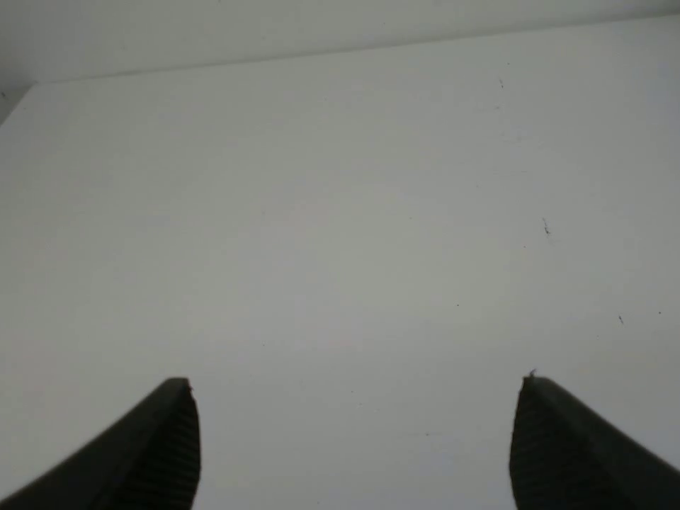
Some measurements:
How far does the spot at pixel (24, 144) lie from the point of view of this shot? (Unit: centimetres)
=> about 50.6 centimetres
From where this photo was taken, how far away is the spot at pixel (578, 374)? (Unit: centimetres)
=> about 28.1 centimetres
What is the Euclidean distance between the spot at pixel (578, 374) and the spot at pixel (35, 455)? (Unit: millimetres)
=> about 241 millimetres
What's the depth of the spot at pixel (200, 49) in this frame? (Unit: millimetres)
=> about 570 millimetres
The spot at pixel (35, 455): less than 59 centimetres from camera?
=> yes
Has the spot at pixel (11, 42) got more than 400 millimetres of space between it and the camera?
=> yes
